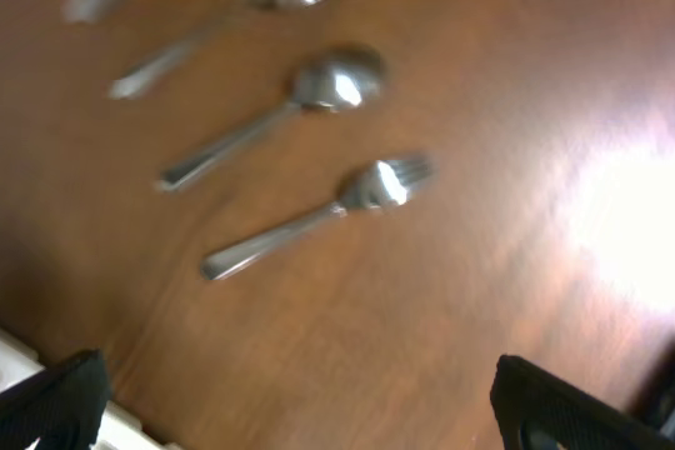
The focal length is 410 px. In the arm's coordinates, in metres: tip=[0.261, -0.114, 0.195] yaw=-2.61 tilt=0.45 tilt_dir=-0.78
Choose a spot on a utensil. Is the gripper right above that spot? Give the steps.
Utensil: pixel (381, 189)
Going straight down, the gripper lands at: (332, 274)
Gap right in the image ≈ 0.035 m
Gap up in the image ≈ 0.062 m
Image right, in the arm's axes = (cos(yaw), sin(yaw)) = (cos(-2.61), sin(-2.61)) = (-0.862, -0.507)
Image up, in the arm's axes = (-sin(yaw), cos(yaw)) = (0.507, -0.862)
Move = gap right * image right + gap up * image up = 0.035 * (-0.862, -0.507) + 0.062 * (0.507, -0.862) = (0.001, -0.071) m
New position = tip + move = (0.261, -0.114) + (0.001, -0.071) = (0.262, -0.185) m
Length of the move = sqrt(0.001^2 + (-0.071)^2) = 0.071 m
Lined up (within 0.02 m)? 0.071 >= 0.02, so no
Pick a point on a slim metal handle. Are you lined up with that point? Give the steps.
Slim metal handle: pixel (234, 258)
Going straight down, the gripper lands at: (332, 274)
Gap right in the image ≈ -0.073 m
Gap up in the image ≈ 0.010 m
Image right, in the arm's axes = (cos(yaw), sin(yaw)) = (cos(-2.61), sin(-2.61)) = (-0.862, -0.507)
Image up, in the arm's axes = (-sin(yaw), cos(yaw)) = (0.507, -0.862)
Move = gap right * image right + gap up * image up = -0.073 * (-0.862, -0.507) + 0.010 * (0.507, -0.862) = (0.068, 0.028) m
New position = tip + move = (0.261, -0.114) + (0.068, 0.028) = (0.329, -0.086) m
Length of the move = sqrt(0.068^2 + 0.028^2) = 0.074 m
Lined up (within 0.02 m)? 0.074 >= 0.02, so no
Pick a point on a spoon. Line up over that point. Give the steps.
Spoon: pixel (340, 81)
Going straight down, the gripper lands at: (332, 274)
Gap right in the image ≈ 0.005 m
Gap up in the image ≈ 0.139 m
Image right, in the arm's axes = (cos(yaw), sin(yaw)) = (cos(-2.61), sin(-2.61)) = (-0.862, -0.507)
Image up, in the arm's axes = (-sin(yaw), cos(yaw)) = (0.507, -0.862)
Move = gap right * image right + gap up * image up = 0.005 * (-0.862, -0.507) + 0.139 * (0.507, -0.862) = (0.066, -0.122) m
New position = tip + move = (0.261, -0.114) + (0.066, -0.122) = (0.327, -0.236) m
Length of the move = sqrt(0.066^2 + (-0.122)^2) = 0.139 m
Already lined up (within 0.02 m)? 0.139 >= 0.02, so no
